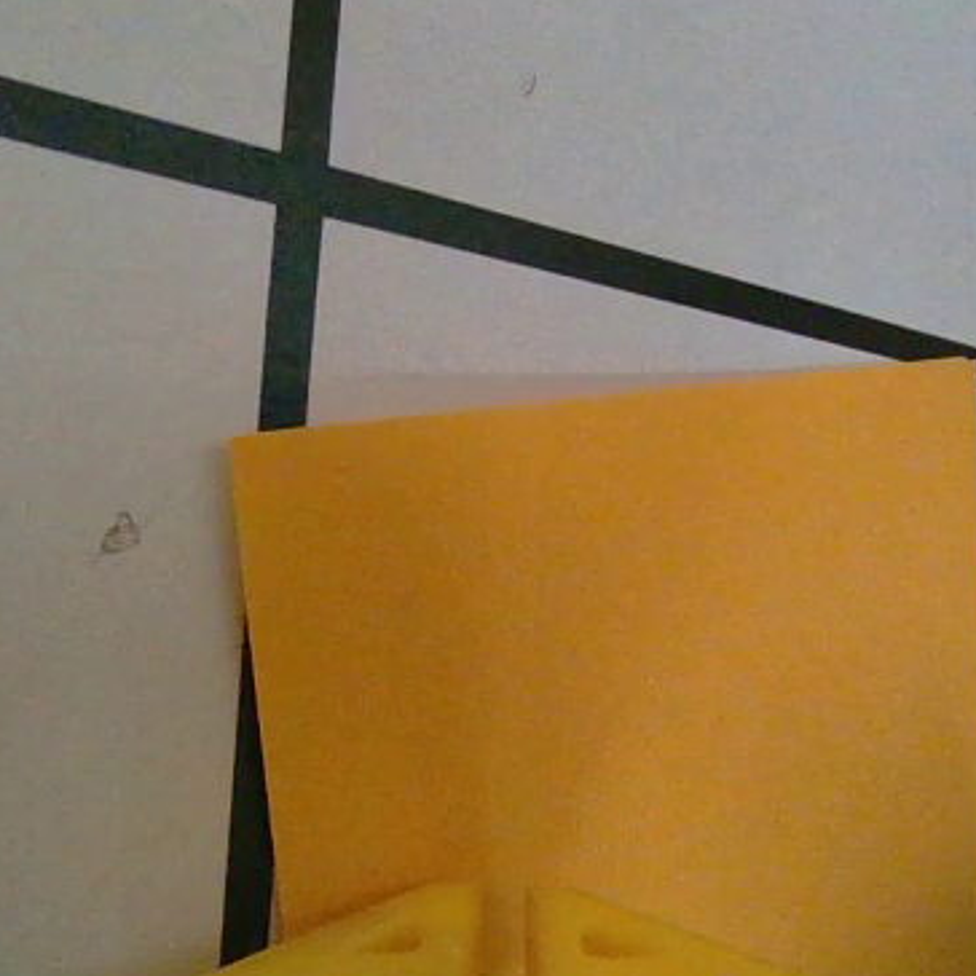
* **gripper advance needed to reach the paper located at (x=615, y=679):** 18 mm
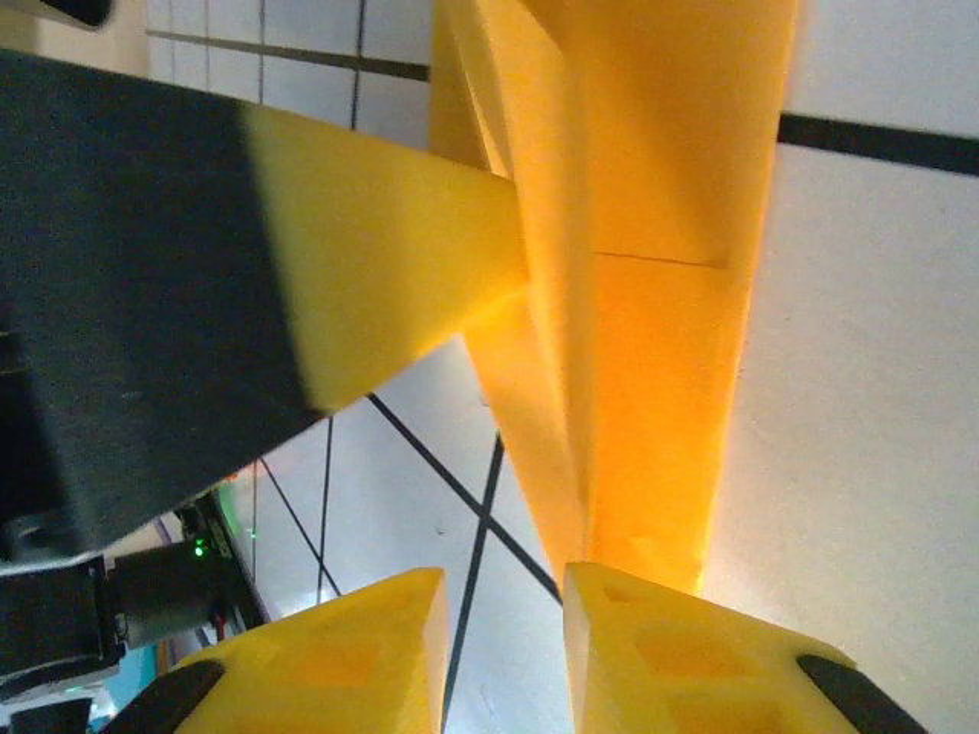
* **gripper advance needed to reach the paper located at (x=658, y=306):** 29 mm
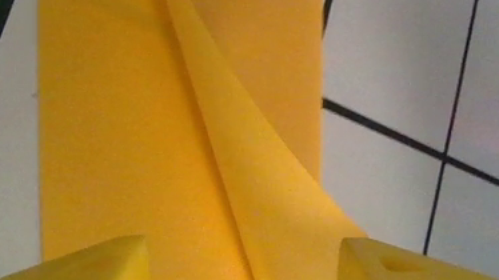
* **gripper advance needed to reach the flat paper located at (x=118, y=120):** 46 mm
